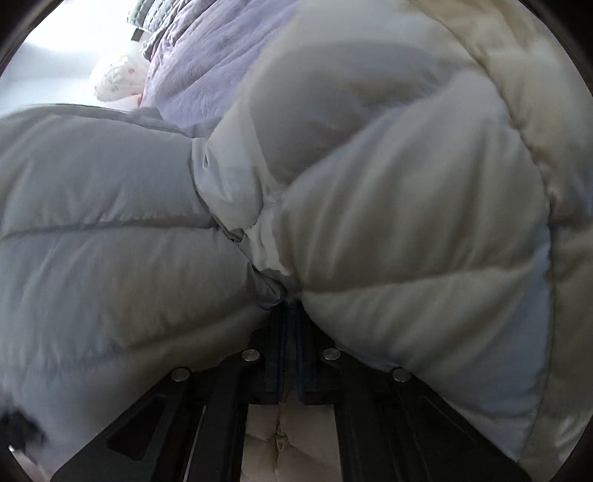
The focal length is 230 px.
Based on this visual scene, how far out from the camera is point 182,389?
0.07m

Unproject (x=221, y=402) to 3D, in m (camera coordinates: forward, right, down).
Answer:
(0.059, -0.021, 0.047)

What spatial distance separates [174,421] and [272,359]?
44 mm

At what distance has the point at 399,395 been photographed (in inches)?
2.50

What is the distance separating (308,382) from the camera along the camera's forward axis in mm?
72

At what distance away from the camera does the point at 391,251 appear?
2.96 inches

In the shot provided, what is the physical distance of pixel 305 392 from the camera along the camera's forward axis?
0.07m

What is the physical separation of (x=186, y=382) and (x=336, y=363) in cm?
5.6

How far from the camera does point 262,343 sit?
8.8 centimetres

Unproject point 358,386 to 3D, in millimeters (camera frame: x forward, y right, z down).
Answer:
(65, 23, 44)

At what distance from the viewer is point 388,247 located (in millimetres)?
75

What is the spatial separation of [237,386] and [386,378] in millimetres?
55

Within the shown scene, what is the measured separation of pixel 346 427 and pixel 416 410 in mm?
25

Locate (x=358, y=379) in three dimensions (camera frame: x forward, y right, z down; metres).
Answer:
(0.068, 0.024, 0.043)

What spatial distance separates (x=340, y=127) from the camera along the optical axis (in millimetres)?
79

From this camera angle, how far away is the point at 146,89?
77.5 cm
